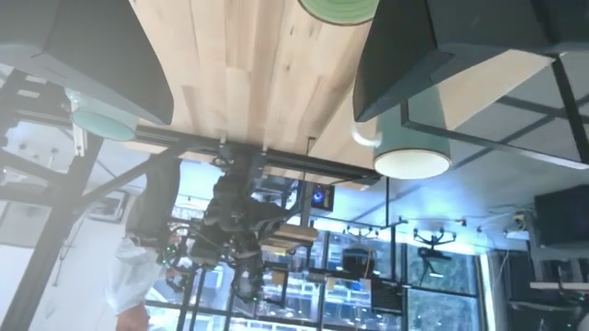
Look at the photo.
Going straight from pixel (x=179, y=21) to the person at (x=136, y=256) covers 1.93 meters.
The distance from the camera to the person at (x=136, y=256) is 1.95 meters.
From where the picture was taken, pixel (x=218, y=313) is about 3.88 meters away.
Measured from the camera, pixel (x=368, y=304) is 3.73 meters away.
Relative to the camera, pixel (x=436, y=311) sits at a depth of 4.21 meters.
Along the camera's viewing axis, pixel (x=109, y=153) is 3.07 meters out.
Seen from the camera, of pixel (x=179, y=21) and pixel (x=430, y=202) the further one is pixel (x=430, y=202).
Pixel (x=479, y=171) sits 2.51 meters from the camera.
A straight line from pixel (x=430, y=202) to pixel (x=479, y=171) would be 0.95 meters long.
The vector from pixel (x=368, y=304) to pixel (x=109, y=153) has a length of 3.49 meters.
